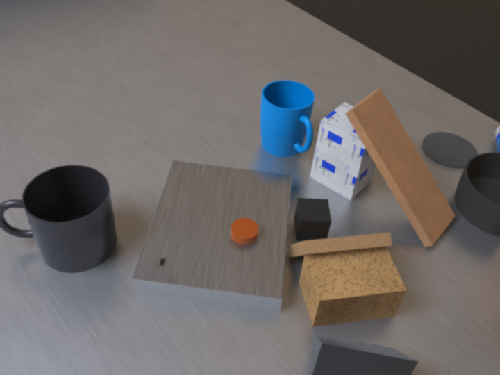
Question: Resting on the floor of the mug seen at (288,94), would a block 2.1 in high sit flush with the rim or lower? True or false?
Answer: true

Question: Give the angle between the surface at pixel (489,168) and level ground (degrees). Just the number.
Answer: 88

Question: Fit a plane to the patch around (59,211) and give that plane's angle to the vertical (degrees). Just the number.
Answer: 1

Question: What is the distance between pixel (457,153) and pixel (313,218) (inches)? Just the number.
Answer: 12.7

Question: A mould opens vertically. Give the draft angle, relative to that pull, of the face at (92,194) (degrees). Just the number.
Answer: 1

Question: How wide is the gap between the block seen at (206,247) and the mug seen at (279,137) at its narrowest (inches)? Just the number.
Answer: 2.1

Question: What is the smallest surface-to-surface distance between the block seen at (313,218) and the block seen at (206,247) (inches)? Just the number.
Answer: 0.4

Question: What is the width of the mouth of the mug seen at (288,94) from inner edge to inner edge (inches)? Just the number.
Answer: 2.9

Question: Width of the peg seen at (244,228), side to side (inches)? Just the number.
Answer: 1.4

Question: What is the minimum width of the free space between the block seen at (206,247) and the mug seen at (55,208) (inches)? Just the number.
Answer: 1.6

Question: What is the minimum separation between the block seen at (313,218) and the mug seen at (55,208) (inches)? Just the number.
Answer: 9.1

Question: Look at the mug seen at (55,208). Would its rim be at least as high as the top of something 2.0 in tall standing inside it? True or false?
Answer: true

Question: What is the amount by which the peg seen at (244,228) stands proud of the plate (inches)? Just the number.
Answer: 0.4

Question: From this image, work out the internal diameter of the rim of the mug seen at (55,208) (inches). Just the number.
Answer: 3.7

